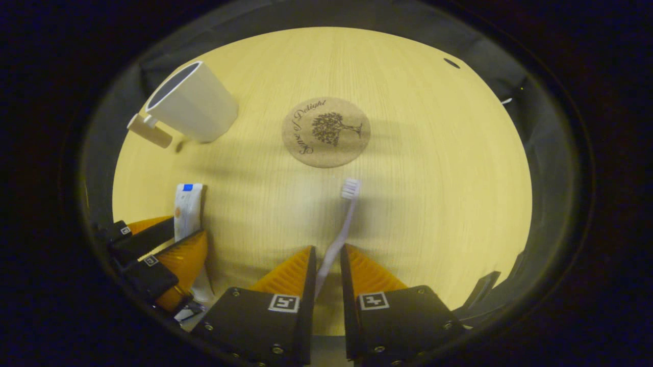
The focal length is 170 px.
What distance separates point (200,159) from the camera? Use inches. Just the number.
6.7
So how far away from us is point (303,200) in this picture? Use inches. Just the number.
6.3
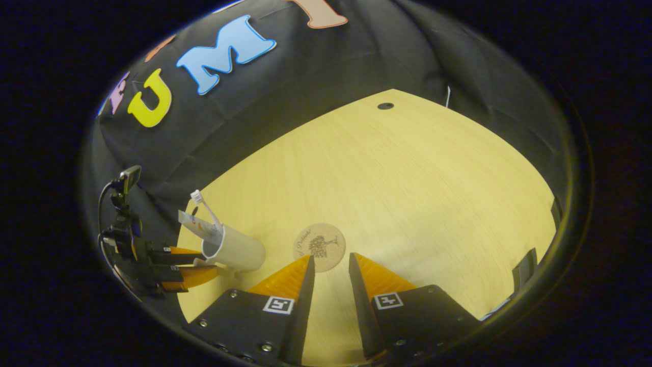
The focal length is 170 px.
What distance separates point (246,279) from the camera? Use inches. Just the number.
10.3
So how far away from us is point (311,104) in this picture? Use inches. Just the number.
21.4
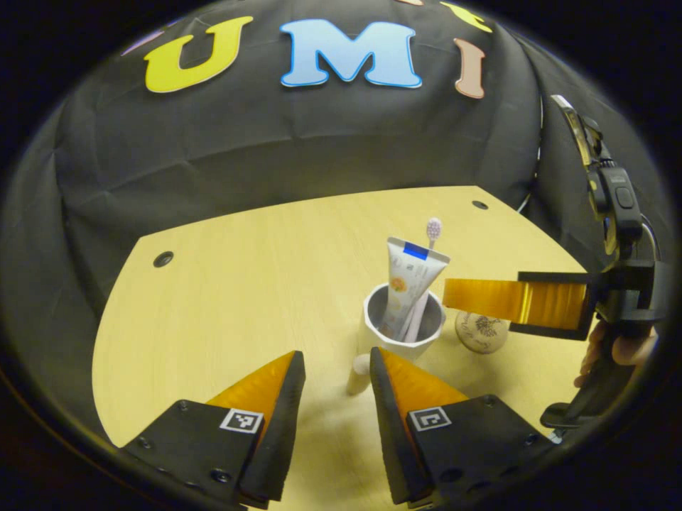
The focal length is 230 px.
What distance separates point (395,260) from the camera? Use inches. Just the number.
7.0
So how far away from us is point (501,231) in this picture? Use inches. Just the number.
21.8
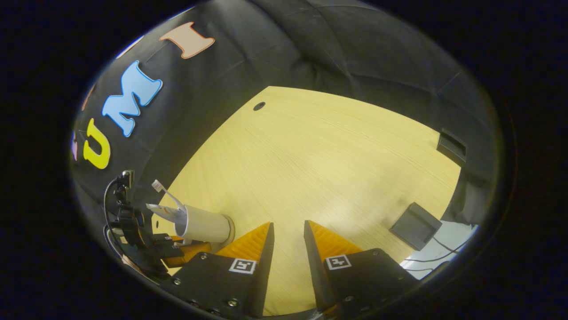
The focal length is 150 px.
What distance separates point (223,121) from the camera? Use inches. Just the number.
25.0
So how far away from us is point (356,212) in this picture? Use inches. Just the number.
8.1
